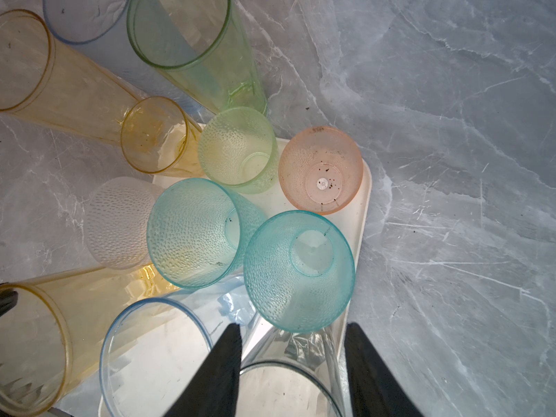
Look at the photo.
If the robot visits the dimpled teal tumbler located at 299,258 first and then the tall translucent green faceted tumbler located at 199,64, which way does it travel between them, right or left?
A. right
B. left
B. left
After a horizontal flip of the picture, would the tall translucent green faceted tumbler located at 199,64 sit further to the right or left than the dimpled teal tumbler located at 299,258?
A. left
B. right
B. right
